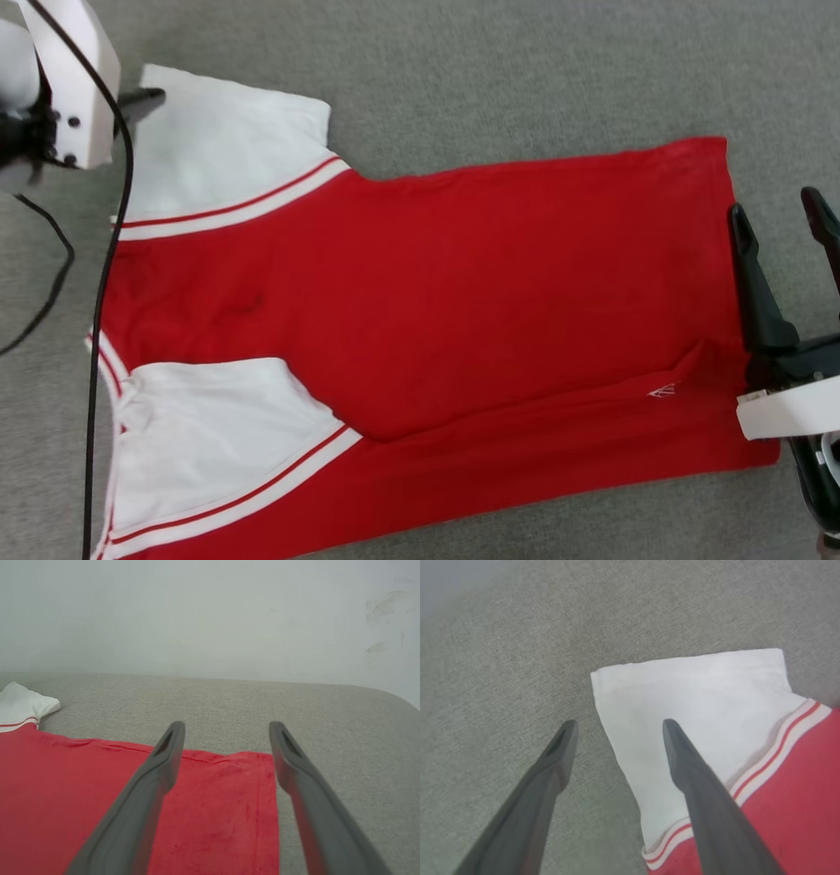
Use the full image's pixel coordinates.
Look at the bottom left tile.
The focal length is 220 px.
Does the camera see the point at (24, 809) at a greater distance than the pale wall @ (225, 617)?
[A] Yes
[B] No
[B]
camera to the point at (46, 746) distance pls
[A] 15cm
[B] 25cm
[B]
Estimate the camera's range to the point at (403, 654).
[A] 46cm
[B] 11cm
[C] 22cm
[A]
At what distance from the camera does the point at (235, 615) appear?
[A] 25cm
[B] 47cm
[B]
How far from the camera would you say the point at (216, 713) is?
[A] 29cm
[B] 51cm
[A]
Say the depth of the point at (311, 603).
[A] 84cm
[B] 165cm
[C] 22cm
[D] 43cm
[D]
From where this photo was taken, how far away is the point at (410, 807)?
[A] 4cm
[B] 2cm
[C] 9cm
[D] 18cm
[D]
